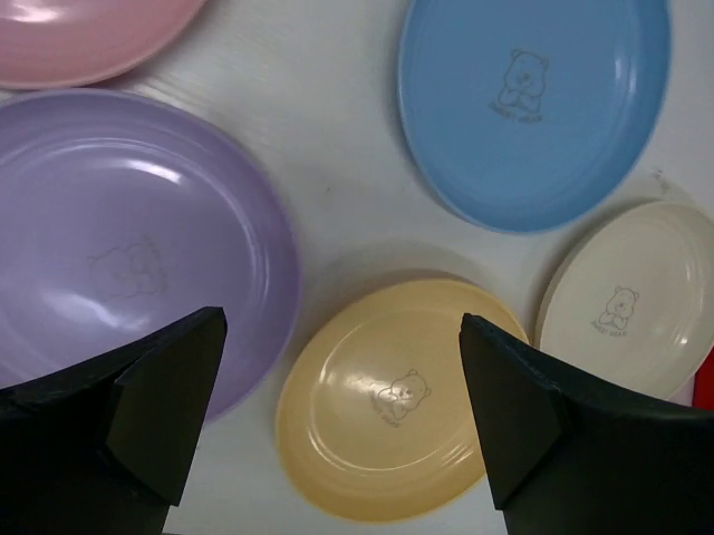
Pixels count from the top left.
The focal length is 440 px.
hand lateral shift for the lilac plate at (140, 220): 114 mm to the left
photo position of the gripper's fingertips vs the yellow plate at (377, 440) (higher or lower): higher
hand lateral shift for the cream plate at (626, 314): 242 mm to the right
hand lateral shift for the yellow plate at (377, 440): 22 mm to the right
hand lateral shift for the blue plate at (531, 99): 121 mm to the right
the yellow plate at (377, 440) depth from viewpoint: 338 mm
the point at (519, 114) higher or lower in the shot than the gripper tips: higher
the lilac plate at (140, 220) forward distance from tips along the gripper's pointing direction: 90 mm
